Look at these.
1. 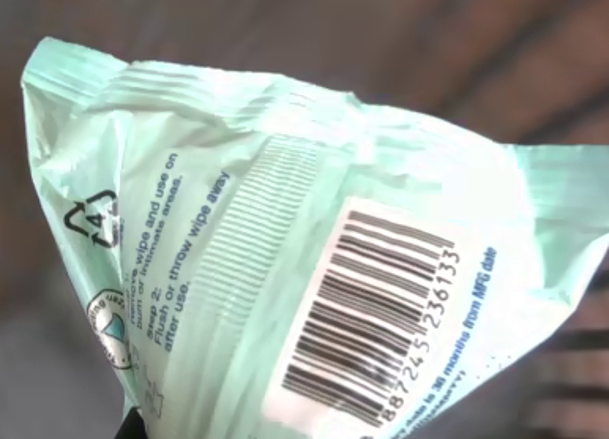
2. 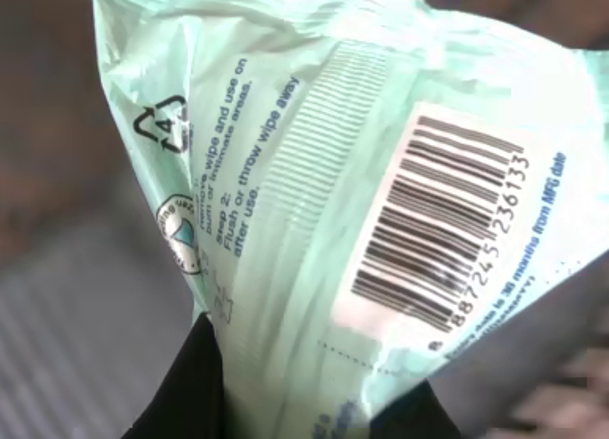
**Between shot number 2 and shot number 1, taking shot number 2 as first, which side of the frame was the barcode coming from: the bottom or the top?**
the top

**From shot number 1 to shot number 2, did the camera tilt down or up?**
down

